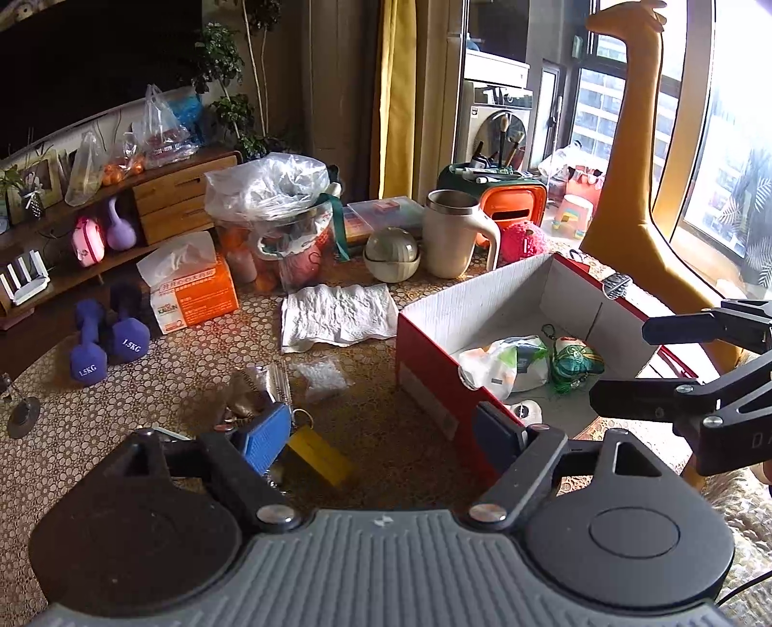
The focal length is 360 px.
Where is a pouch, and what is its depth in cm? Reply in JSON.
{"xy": [577, 360], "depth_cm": 37.8}
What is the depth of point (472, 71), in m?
1.481
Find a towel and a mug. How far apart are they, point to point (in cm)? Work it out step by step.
Towel: at (338, 314), depth ≈ 52.9 cm
Mug: at (456, 234), depth ≈ 54.9 cm
Difference across the image ≈ 22.0 cm
Depth difference = 54.9 − 52.9 = 2.0 cm
Total distance = √(difference across the image² + depth difference²) = √(22.0² + 2.0²) = 22.1 cm
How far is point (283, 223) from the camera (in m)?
0.503
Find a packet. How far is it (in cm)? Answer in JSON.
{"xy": [507, 362], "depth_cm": 38.9}
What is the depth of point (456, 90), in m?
1.411
